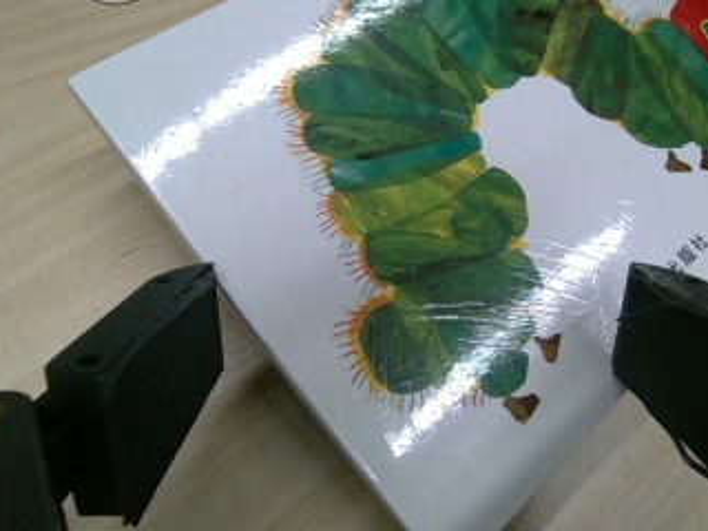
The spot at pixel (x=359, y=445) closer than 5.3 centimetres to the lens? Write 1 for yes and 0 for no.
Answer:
0
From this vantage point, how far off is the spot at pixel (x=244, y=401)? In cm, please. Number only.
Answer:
11
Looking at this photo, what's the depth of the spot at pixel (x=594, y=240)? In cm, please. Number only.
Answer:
10
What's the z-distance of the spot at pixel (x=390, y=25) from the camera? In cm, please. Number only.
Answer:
12
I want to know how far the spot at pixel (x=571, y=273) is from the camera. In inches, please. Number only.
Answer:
4
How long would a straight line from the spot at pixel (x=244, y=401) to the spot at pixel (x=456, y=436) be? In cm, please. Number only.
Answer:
5
